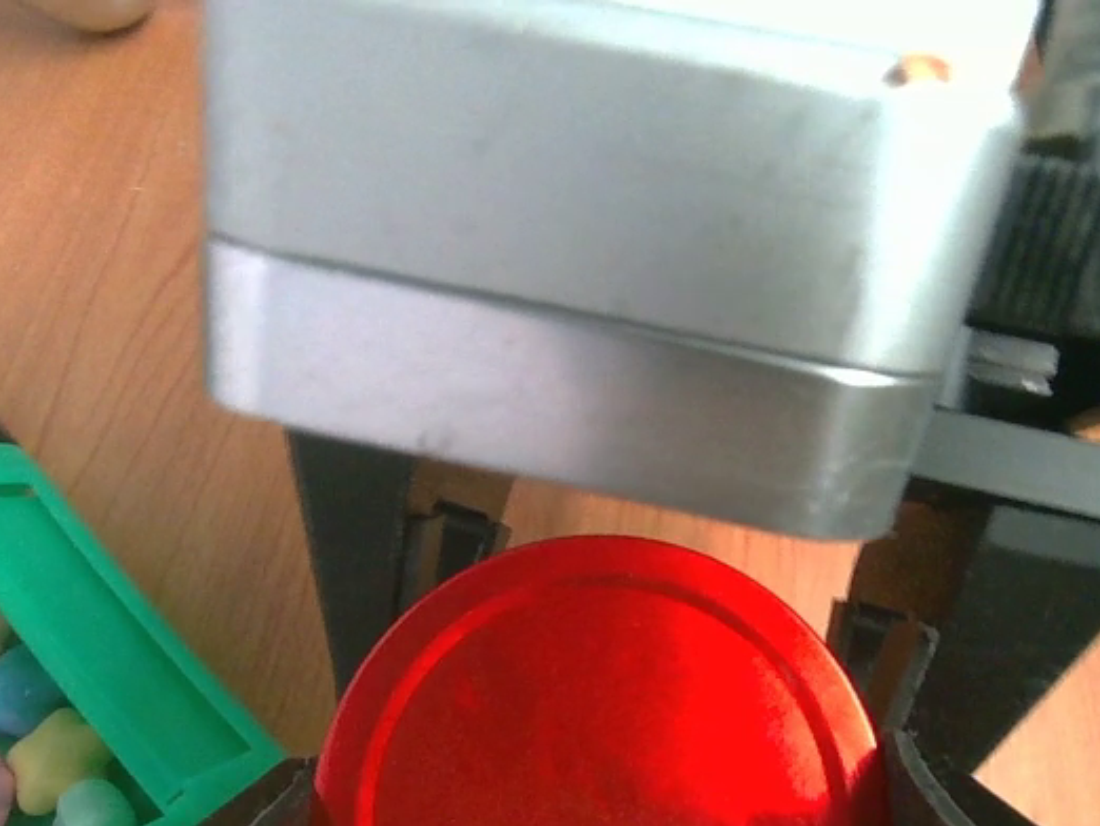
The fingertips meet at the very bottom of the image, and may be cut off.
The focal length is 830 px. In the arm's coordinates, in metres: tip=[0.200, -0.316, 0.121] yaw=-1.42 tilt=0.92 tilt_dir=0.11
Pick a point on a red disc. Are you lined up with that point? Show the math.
Red disc: at (599, 778)
Where the gripper would land, going straight down: (605, 806)
Error right in the image ≈ -0.002 m
Error up in the image ≈ 0.000 m
Image right, in the arm's axes = (cos(yaw), sin(yaw)) = (cos(-1.42), sin(-1.42)) = (0.150, -0.989)
Image up, in the arm's axes = (-sin(yaw), cos(yaw)) = (0.989, 0.150)
Move = error right × image right + error up × image up = -0.002 × (0.150, -0.989) + 0.000 × (0.989, 0.150) = (0.000, 0.002) m
Target = tip + move = (0.200, -0.316) + (0.000, 0.002) = (0.200, -0.314) m
Distance to move = √(0.000² + 0.002²) = 0.002 m
Lined up (within 0.02 m)? 0.002 < 0.02, so yes
